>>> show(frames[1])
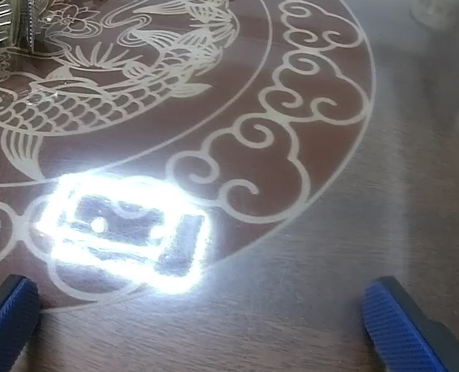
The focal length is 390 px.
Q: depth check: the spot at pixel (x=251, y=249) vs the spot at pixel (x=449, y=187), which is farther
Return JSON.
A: {"value": "spot at pixel (x=449, y=187)"}
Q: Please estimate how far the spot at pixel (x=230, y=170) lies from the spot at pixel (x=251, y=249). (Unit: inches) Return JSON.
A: {"value_in": 1.4}
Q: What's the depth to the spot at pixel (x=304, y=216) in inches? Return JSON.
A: {"value_in": 5.7}
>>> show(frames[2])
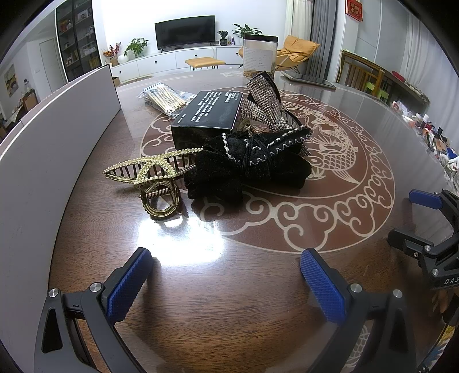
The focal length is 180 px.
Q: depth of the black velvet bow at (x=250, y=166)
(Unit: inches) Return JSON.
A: {"value_in": 5.0}
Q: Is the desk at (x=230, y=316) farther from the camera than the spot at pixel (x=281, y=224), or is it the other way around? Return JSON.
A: {"value": "spot at pixel (x=281, y=224)"}
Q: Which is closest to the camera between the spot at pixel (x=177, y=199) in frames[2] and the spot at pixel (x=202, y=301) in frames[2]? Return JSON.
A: {"value": "spot at pixel (x=202, y=301) in frames[2]"}
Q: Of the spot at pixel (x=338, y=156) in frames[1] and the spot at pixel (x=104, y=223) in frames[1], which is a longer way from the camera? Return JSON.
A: {"value": "spot at pixel (x=338, y=156) in frames[1]"}
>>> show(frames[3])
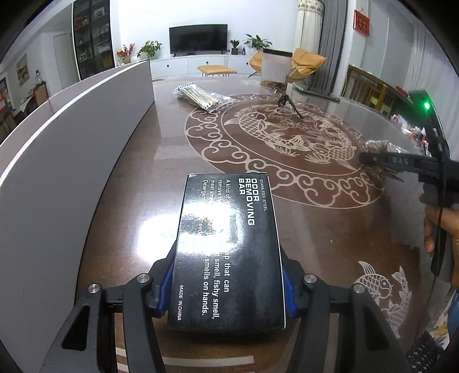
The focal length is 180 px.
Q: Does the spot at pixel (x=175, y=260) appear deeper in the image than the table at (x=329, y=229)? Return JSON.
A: {"value": false}
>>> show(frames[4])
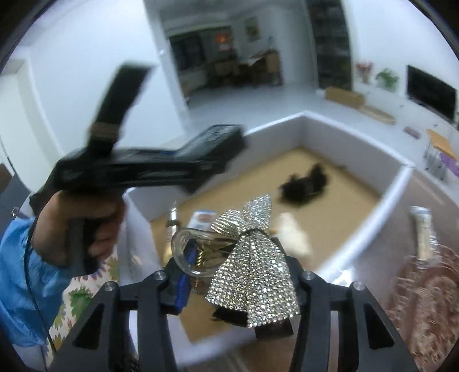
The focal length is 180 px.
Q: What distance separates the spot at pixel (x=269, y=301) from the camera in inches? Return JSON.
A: {"value_in": 2.7}
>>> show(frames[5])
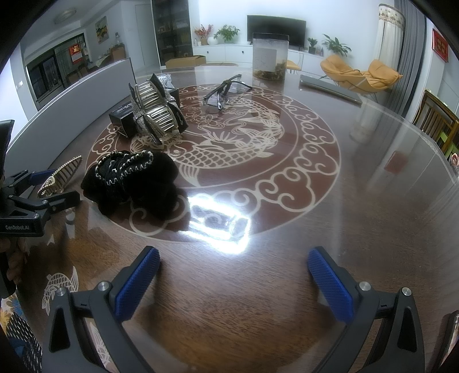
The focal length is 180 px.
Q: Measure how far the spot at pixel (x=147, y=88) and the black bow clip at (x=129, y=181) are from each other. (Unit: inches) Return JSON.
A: {"value_in": 5.0}
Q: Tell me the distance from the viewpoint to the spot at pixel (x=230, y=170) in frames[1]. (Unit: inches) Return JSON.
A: {"value_in": 6.1}
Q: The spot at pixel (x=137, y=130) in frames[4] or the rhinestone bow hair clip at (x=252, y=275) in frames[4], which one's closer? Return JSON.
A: {"value": "rhinestone bow hair clip at (x=252, y=275) in frames[4]"}
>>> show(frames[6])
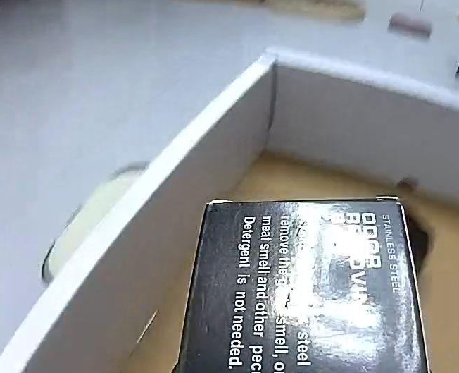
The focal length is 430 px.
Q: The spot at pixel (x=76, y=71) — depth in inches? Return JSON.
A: {"value_in": 79.2}
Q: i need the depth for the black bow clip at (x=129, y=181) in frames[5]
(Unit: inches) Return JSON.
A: {"value_in": 4.7}
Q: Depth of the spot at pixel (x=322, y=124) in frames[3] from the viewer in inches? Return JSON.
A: {"value_in": 11.4}
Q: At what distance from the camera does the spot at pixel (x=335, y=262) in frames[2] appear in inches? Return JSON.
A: {"value_in": 4.5}
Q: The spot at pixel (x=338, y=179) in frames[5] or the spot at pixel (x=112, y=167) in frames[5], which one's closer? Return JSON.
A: {"value": "spot at pixel (x=112, y=167) in frames[5]"}
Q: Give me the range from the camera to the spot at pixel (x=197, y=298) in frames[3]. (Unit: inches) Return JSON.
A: {"value_in": 3.4}
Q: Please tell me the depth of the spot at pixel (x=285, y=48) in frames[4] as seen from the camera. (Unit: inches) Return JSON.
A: {"value_in": 92.5}
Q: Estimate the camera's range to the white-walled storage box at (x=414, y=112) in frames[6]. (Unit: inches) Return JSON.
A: {"value_in": 13.5}
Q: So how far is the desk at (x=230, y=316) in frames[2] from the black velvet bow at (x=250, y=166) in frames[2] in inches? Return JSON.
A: {"value_in": 4.1}
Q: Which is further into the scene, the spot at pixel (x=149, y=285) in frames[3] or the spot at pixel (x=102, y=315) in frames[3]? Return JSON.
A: {"value": "spot at pixel (x=149, y=285) in frames[3]"}
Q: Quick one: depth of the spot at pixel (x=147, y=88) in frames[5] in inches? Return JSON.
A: {"value_in": 6.5}
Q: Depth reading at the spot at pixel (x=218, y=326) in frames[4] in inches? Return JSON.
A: {"value_in": 7.3}
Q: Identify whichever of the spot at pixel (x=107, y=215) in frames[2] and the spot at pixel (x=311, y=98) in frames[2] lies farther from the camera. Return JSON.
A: {"value": "spot at pixel (x=311, y=98) in frames[2]"}
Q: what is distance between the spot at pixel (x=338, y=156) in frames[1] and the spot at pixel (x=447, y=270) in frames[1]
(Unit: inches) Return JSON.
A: {"value_in": 2.7}
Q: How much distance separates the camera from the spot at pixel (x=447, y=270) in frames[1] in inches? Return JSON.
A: {"value_in": 5.4}
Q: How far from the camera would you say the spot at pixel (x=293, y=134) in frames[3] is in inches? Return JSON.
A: {"value_in": 9.8}
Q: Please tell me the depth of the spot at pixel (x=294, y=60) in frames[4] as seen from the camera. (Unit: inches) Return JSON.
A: {"value_in": 99.7}
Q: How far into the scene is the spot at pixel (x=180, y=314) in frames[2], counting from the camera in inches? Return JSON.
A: {"value_in": 3.7}
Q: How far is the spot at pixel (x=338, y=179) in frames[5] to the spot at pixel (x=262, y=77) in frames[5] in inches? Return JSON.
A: {"value_in": 14.2}
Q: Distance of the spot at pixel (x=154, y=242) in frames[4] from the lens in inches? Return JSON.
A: {"value_in": 11.9}
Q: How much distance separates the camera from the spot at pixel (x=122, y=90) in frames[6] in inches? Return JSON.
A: {"value_in": 71.6}
